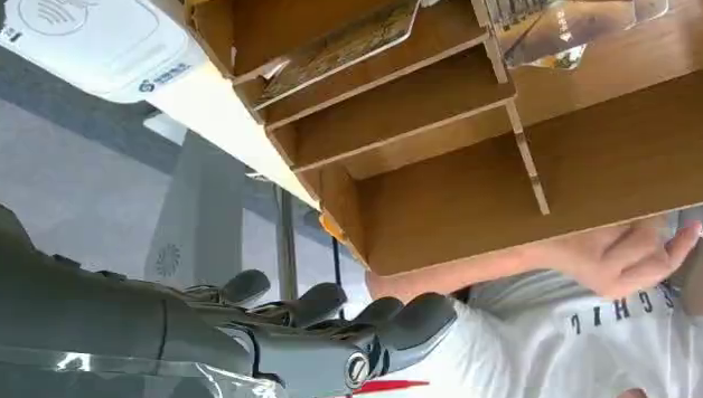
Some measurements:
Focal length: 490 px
Query: Would you say the surface at (x=437, y=32) or the surface at (x=543, y=143) is farther from the camera?
Result: the surface at (x=543, y=143)
Query: For the surface at (x=516, y=147) and the hand-and-wave symbol at (x=55, y=11), whose distance to the camera is larger?
Result: the surface at (x=516, y=147)
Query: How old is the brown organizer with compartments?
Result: The age of the organizer cannot be determined from the photo.
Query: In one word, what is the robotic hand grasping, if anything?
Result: Nothing
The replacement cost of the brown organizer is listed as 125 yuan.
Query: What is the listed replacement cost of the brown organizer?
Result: 125 yuan
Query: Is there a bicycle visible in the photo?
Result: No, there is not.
Query: Give the depth of the surface at (x=678, y=76) relative to the camera. In centimeters, please.
Result: 26.2cm
